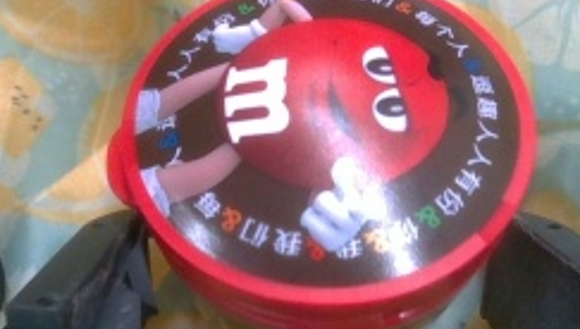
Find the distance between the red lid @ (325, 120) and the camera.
3.2 inches
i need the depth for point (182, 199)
3.0 inches
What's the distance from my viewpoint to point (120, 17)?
5.9 inches
